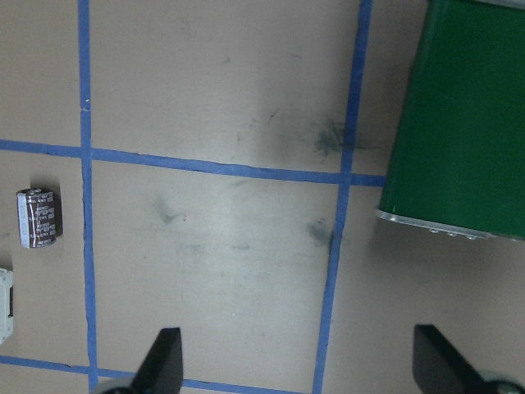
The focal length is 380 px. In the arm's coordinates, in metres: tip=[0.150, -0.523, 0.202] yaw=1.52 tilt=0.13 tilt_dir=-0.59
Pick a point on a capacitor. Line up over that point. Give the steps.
Capacitor: pixel (39, 217)
Going straight down, the gripper lands at: (292, 211)
Error right in the image ≈ -0.231 m
Error up in the image ≈ 0.001 m
Image right, in the arm's axes = (cos(yaw), sin(yaw)) = (cos(1.52), sin(1.52)) = (0.051, 0.999)
Image up, in the arm's axes = (-sin(yaw), cos(yaw)) = (-0.999, 0.051)
Move = error right * image right + error up * image up = -0.231 * (0.051, 0.999) + 0.001 * (-0.999, 0.051) = (-0.013, -0.231) m
New position = tip + move = (0.150, -0.523) + (-0.013, -0.231) = (0.137, -0.754) m
Distance to move = sqrt((-0.013)^2 + (-0.231)^2) = 0.231 m
Already lined up (within 0.02 m)? 0.231 >= 0.02, so no
